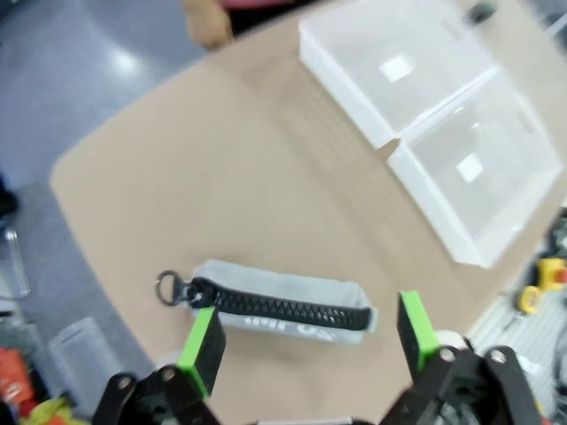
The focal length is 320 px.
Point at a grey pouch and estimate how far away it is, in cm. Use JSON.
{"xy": [322, 309], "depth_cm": 33.0}
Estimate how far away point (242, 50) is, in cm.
46.1
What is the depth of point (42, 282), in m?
1.200
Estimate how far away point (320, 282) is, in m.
0.421
